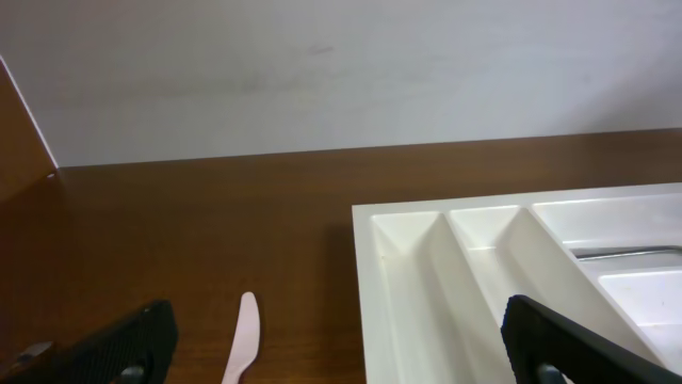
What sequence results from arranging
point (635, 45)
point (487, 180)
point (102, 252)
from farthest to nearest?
point (635, 45) > point (487, 180) > point (102, 252)

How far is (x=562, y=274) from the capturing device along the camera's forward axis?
283mm

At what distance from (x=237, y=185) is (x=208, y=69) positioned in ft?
0.636

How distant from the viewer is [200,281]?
356mm

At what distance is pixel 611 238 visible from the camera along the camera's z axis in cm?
35.6

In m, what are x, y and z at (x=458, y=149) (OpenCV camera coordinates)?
(0.196, -0.073, 0.584)

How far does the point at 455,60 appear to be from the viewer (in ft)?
1.796

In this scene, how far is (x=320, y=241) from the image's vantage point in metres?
0.399

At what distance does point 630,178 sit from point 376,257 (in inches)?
16.09

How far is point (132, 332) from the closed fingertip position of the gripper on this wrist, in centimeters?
5.0

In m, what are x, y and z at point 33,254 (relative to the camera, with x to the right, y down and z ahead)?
(-0.376, 0.075, 0.416)

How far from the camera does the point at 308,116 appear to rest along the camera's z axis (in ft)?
1.944

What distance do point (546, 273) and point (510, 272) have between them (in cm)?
3.6

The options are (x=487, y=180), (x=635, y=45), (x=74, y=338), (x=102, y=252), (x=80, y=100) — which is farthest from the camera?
(x=80, y=100)

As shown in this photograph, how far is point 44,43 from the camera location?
536 mm

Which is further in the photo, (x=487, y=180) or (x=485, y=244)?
(x=487, y=180)

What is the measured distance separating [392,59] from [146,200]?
43.5 centimetres

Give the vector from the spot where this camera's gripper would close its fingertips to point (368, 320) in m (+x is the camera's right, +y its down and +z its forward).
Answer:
(0.018, 0.053, 0.140)

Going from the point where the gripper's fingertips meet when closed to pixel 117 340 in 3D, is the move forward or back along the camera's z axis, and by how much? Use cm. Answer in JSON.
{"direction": "back", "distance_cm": 2.4}

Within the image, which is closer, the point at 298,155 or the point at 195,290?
the point at 195,290

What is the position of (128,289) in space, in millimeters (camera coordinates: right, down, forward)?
(-221, 99, 353)

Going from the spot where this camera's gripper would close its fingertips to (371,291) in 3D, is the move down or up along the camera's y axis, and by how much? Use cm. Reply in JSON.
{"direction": "down", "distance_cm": 4.0}

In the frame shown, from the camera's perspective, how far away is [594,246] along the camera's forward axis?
354mm

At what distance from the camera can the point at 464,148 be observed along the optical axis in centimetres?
58.7

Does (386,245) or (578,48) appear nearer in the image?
(386,245)

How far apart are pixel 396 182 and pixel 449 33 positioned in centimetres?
24.6

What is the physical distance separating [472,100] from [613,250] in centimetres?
32.0
